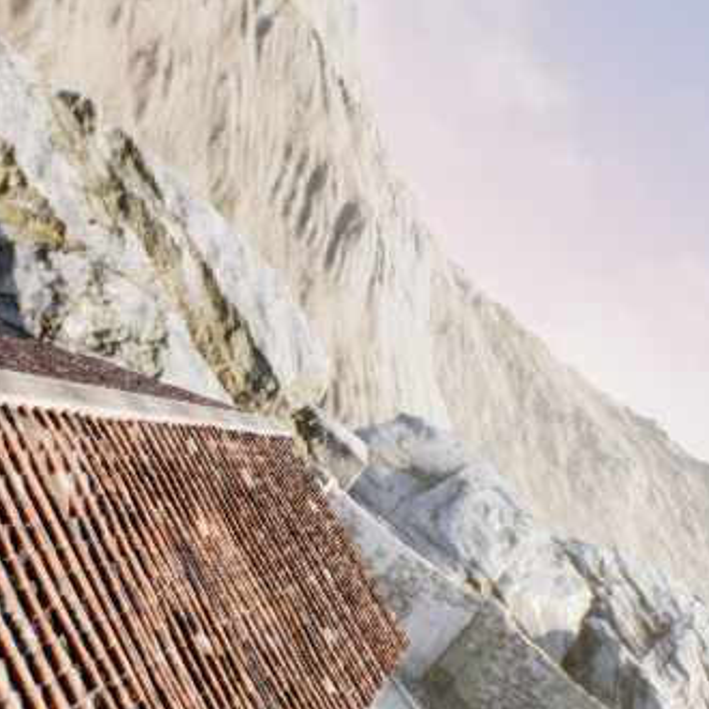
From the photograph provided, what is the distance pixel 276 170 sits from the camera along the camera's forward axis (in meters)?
45.1

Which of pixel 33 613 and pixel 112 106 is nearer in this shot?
pixel 33 613

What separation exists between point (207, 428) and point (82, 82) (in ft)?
102

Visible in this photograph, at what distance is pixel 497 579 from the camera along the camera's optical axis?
19.7 metres

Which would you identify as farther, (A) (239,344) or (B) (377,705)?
(A) (239,344)

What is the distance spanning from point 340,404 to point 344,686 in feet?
101

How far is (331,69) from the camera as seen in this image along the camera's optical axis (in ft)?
191

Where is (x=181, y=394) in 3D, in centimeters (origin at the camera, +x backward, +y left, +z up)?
(-1140, 292, -72)

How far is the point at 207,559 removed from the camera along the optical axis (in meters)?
6.81

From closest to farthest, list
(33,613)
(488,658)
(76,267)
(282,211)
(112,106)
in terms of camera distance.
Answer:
(33,613), (76,267), (488,658), (112,106), (282,211)

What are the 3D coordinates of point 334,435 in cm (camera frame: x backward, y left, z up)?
(-1947, 63, -239)

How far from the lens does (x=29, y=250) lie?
45.1ft

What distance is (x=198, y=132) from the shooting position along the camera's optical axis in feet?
133

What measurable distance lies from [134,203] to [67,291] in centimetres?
427

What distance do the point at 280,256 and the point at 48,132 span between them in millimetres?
25404

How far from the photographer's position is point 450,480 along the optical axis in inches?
927

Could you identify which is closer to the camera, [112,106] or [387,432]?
[387,432]

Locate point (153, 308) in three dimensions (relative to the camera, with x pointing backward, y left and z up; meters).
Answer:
(-15.88, 4.66, 0.97)

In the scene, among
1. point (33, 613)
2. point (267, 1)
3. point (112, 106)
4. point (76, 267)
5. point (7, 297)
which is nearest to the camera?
point (33, 613)

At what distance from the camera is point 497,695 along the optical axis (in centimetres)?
1759

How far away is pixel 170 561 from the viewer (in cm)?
618

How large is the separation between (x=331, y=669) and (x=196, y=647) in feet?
8.82

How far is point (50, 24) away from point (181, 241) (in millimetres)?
21983
